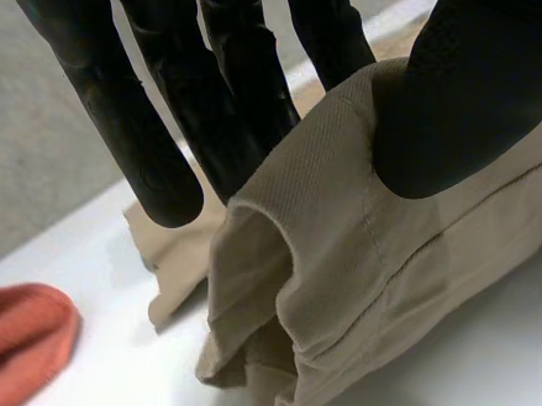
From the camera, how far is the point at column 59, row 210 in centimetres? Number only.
74.4
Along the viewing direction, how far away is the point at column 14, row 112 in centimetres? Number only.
69.2
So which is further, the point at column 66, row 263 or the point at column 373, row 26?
point at column 373, row 26
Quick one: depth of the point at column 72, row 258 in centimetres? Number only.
57.0
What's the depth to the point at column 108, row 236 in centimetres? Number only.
57.0
